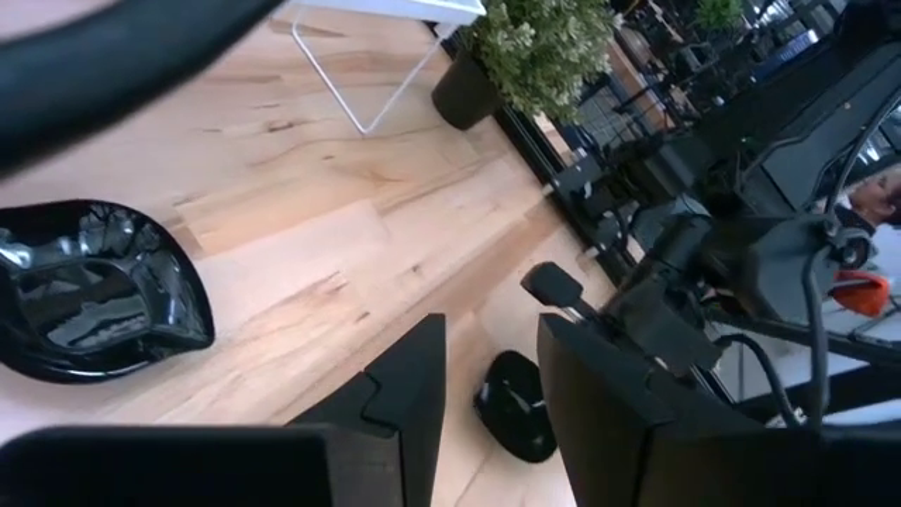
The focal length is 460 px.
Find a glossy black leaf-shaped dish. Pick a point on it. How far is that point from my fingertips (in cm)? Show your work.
Where the fingertips would meet: at (495, 338), depth ≈ 11.0 cm
Glossy black leaf-shaped dish: at (104, 303), depth ≈ 21.6 cm
Forward = object depth - fingertip depth = 21.6 - 11.0 = 10.6 cm
Right of the fingertips ≈ -17.7 cm
Down from the fingertips ≈ 0.3 cm
Straight-line distance = sqrt(forward^2 + right^2 + down^2) = sqrt(10.6^2 + (-17.7)^2 + 0.3^2) = 20.6 cm
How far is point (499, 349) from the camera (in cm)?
41.8
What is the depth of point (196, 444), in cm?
3.5
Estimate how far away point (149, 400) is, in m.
0.22
